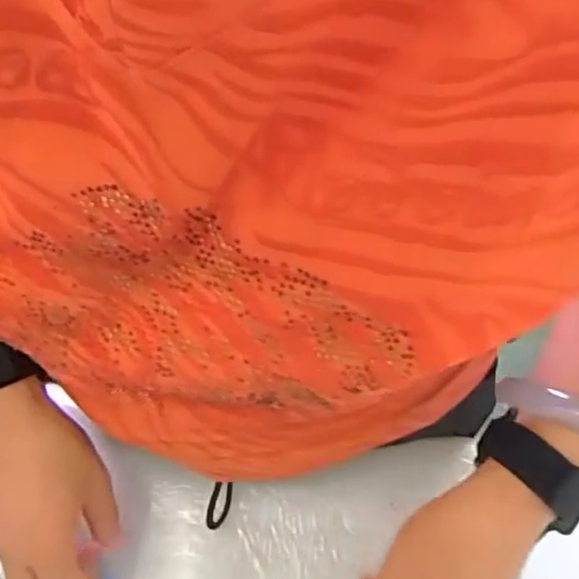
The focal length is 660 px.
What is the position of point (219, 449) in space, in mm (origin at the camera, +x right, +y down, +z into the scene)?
(-38, 87, 353)

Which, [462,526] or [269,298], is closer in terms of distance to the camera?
[269,298]

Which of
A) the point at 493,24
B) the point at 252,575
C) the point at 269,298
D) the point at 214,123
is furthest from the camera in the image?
the point at 252,575

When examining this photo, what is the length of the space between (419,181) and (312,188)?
30 mm

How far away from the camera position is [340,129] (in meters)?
0.177

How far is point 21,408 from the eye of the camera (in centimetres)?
37.0

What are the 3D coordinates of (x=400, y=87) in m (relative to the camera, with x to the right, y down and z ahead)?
(0.028, -0.050, 0.165)

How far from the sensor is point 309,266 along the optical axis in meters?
0.203

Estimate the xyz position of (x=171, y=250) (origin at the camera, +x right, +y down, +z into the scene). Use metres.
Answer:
(-0.040, -0.013, 0.223)

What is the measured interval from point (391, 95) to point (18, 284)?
150mm

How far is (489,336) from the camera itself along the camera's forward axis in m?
0.214

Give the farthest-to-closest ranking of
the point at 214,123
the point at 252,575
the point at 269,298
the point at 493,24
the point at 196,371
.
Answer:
the point at 252,575 > the point at 196,371 > the point at 269,298 > the point at 214,123 > the point at 493,24

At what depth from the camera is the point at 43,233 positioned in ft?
0.719

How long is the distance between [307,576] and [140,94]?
13.89 inches

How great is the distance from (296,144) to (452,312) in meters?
0.073

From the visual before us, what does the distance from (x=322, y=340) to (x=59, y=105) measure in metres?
0.109

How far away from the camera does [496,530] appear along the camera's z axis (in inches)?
12.28

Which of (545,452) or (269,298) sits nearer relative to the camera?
(269,298)

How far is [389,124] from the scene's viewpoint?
172mm

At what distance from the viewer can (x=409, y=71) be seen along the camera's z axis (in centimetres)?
16.2

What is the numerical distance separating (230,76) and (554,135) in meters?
0.082

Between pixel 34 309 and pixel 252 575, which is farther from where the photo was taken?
pixel 252 575

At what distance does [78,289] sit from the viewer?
235mm
